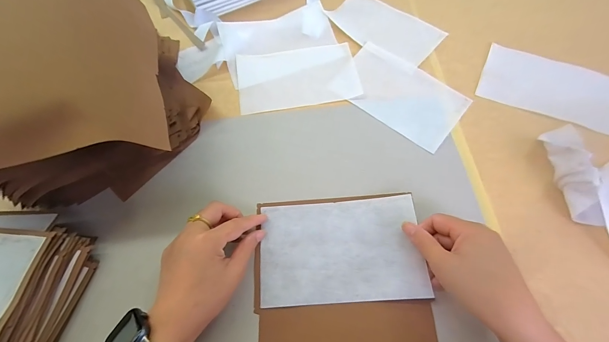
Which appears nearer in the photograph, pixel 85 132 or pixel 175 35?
pixel 85 132

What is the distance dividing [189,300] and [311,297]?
12.3 cm

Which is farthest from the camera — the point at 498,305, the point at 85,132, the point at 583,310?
the point at 583,310

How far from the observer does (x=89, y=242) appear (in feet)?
1.011

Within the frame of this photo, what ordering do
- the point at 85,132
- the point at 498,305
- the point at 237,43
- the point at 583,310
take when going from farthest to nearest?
1. the point at 237,43
2. the point at 583,310
3. the point at 85,132
4. the point at 498,305

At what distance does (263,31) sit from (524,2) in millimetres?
463

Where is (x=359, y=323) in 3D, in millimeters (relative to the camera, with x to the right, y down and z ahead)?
(57, 159, 281)

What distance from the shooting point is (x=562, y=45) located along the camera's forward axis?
16.89 inches

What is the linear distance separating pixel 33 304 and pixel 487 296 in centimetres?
41.8

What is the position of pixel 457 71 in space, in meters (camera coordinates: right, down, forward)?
(0.229, -0.149, 0.405)

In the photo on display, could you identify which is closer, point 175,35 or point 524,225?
point 524,225

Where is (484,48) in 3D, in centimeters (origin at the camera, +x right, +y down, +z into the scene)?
(27.9, -19.1, 41.9)

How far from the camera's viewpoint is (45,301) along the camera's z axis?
0.274m

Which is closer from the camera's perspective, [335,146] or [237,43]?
[335,146]

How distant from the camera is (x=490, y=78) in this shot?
41.6 centimetres

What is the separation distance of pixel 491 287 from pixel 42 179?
17.98 inches

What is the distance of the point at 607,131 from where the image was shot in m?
0.351

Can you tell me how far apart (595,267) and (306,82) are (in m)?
0.405

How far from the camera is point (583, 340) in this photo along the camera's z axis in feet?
0.888

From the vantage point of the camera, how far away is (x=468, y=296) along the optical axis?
0.228 metres

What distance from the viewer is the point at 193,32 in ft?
1.509

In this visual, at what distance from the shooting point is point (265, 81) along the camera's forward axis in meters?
0.414

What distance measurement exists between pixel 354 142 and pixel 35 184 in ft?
1.250
